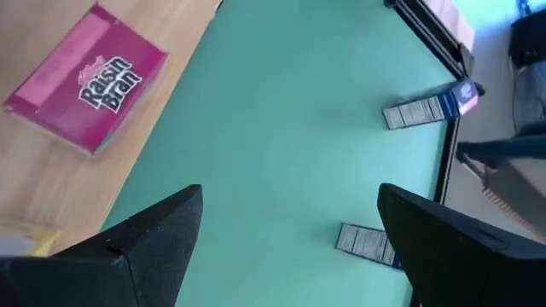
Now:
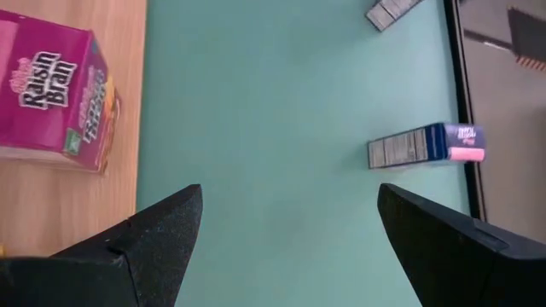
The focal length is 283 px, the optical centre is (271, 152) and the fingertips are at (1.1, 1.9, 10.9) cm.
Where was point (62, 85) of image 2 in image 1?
[121, 93]
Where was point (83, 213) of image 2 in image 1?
[61, 190]
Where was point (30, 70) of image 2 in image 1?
[101, 69]
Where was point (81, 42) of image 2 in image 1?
[154, 60]
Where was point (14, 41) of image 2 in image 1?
[100, 39]
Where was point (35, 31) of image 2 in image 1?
[122, 37]
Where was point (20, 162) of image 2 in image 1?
[24, 125]
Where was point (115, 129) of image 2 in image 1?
[130, 125]
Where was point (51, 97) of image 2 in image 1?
[107, 100]
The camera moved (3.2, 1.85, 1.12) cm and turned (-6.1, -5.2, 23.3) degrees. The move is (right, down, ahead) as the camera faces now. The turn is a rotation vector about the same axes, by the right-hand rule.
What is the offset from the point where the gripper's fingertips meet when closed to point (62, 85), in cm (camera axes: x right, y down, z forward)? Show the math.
Same point in image 1: (121, 93)
Lens distortion: small
Without the rotation = (121, 93) rotated by (6.1, 5.2, -23.3) degrees = (133, 123)
Parallax in x = 133 - 62 = 71 px
Pixels from centre = 133 - 271 = -138 px
Depth = (focal length * move right - pixels from centre * move ahead) / parallax = (283 * 3.2 - (-138) * 1.12) / 71 = (905.6 - (-154.56)) / 71 = 1060.16 / 71 = 14.9 cm
Right of the camera ~ -11.2 cm
Down from the camera ~ -3.6 cm
Offset = (right, down, depth) - fingertips = (-11.2, -3.6, 14.9) - (1.1, 1.9, 10.9) = (-12.3, -5.5, 4.0) cm
Between the fingers? no
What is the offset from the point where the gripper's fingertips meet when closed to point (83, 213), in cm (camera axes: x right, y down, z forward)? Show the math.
Same point in image 1: (61, 190)
Lens distortion: small
Without the rotation = (61, 190) rotated by (6.1, 5.2, -23.3) degrees = (125, 228)
Parallax in x = 125 - 83 = 42 px
Pixels from centre = 125 - 271 = -146 px
Depth = (focal length * move right - pixels from centre * move ahead) / parallax = (283 * 3.2 - (-146) * 1.12) / 42 = (905.6 - (-163.52)) / 42 = 1069.12 / 42 = 25.5 cm
Right of the camera ~ -17.2 cm
Down from the camera ~ 5.6 cm
Offset = (right, down, depth) - fingertips = (-17.2, 5.6, 25.5) - (1.1, 1.9, 10.9) = (-18.3, 3.7, 14.6) cm
Between the fingers? no
